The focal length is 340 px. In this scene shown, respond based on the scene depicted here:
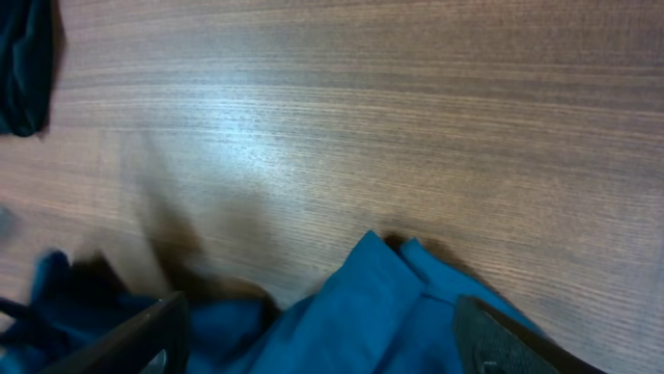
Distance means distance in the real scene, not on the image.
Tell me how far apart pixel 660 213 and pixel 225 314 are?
0.309 metres

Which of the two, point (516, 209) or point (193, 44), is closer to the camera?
point (516, 209)

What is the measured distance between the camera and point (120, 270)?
34.4cm

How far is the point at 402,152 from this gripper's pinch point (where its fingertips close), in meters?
0.176

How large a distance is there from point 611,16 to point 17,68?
534mm

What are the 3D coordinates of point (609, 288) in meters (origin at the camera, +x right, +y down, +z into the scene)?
(0.175, 0.063, 0.207)

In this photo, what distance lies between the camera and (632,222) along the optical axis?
0.204 metres

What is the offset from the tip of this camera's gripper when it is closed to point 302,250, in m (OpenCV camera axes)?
(-0.021, 0.018, 0.181)

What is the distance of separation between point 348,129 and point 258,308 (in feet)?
0.539

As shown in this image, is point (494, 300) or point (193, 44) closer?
point (494, 300)

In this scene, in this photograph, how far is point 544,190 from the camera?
8.63 inches

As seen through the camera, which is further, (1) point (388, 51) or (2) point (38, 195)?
(2) point (38, 195)

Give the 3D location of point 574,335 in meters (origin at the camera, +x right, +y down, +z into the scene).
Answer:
(0.157, 0.095, 0.213)

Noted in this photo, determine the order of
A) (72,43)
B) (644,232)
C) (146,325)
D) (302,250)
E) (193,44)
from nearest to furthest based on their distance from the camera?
1. (146,325)
2. (644,232)
3. (302,250)
4. (193,44)
5. (72,43)

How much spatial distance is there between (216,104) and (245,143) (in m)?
0.049

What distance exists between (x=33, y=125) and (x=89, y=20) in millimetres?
135

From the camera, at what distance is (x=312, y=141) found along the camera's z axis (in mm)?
274

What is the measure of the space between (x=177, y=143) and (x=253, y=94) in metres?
0.092

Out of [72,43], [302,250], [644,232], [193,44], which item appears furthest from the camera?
[72,43]

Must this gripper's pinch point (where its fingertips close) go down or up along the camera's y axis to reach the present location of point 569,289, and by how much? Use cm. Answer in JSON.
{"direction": "down", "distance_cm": 3.1}

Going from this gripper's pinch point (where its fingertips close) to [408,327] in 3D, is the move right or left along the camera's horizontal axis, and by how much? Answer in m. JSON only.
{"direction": "right", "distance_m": 0.055}

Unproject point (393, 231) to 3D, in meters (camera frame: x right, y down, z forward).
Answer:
(0.049, 0.034, 0.252)

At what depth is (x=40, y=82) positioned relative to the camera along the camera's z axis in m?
0.375

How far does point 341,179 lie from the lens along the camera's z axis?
266mm

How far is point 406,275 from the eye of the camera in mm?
221

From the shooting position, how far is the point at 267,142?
0.946 feet

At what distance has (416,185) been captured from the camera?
0.809 ft
